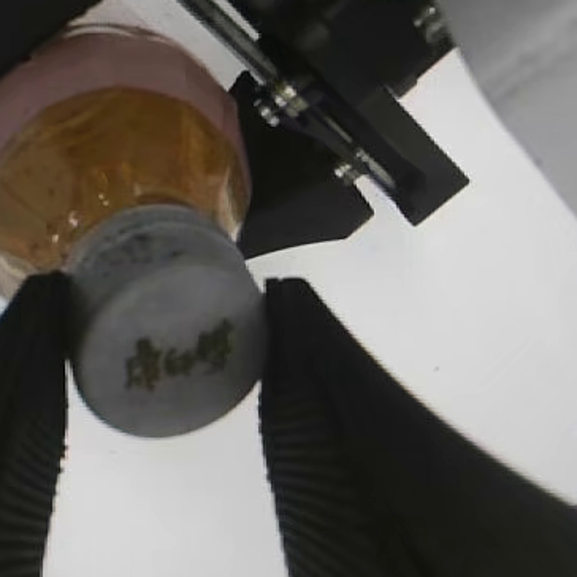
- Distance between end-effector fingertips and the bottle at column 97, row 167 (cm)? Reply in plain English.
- Around 3.1 cm to the bottle.
